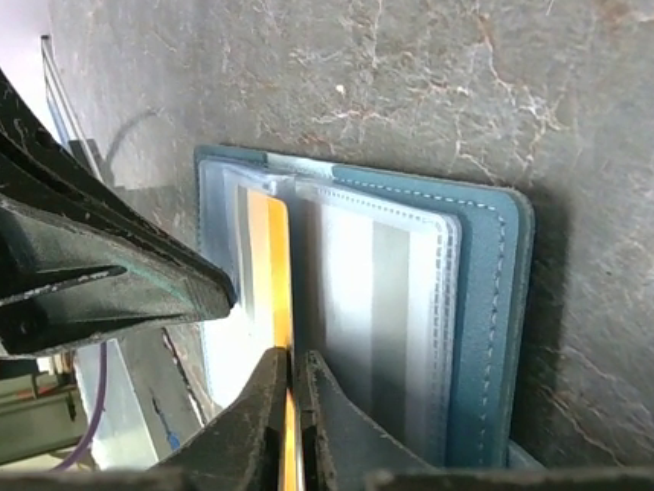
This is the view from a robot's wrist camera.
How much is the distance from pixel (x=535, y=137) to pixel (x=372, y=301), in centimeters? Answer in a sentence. Pixel (x=372, y=301) lies at a distance from pixel (x=535, y=137) of about 5.0 centimeters.
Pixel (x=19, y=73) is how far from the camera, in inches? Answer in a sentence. Relative to the camera, pixel (x=19, y=73) sits at a depth of 26.8 inches.
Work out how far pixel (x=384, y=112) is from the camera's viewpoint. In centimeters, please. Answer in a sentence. In camera coordinates, pixel (x=384, y=112) has a depth of 12.7 centimeters.
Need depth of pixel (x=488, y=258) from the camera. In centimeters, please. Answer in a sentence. Measured from the camera, pixel (x=488, y=258) is 9.9 centimeters away.
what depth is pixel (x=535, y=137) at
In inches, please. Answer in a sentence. The z-distance from the camera to pixel (x=535, y=137) is 3.7 inches.
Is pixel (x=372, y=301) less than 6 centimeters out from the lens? no
